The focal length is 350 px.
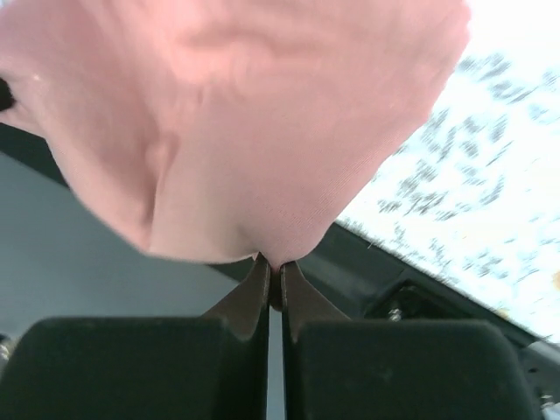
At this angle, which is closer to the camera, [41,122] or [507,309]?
[41,122]

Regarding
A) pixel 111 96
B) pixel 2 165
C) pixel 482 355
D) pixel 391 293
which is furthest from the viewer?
pixel 2 165

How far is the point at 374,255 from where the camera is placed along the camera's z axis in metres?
0.302

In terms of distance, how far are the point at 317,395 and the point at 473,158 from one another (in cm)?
25.3

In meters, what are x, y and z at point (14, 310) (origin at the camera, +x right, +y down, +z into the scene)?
(-0.395, 0.143, 0.504)

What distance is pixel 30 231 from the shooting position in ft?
1.312

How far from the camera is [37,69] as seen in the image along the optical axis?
0.528ft

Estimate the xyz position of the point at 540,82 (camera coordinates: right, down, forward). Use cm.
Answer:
(15.8, -8.0, 20.6)

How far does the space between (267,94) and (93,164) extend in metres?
0.103

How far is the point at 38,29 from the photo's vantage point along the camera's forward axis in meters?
0.163

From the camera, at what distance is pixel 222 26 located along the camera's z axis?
0.631ft

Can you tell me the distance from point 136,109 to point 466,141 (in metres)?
0.214

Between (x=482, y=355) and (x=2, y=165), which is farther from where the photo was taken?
(x=2, y=165)

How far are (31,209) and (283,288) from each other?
1.292 ft

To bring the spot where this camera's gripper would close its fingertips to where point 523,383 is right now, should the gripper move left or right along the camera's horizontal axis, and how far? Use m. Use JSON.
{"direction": "right", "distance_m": 0.024}

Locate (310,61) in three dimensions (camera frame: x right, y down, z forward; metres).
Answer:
(0.017, -0.086, 0.194)

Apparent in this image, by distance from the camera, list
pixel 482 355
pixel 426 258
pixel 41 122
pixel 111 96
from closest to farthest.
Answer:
pixel 482 355 → pixel 41 122 → pixel 111 96 → pixel 426 258

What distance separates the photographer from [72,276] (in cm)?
42.6

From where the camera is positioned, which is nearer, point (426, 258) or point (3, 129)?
point (426, 258)

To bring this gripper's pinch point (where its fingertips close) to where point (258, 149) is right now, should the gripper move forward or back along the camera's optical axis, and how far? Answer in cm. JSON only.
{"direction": "forward", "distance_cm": 5.2}

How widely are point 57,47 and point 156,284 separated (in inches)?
11.10

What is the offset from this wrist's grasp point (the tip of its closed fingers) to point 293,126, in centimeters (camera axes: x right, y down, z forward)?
(0.9, -7.0, 5.0)

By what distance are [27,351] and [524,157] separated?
0.279 meters

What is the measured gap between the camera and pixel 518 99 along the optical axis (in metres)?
0.214

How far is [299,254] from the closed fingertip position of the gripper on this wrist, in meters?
0.010

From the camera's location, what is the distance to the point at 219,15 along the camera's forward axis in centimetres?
19.0

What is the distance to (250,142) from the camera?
0.663ft
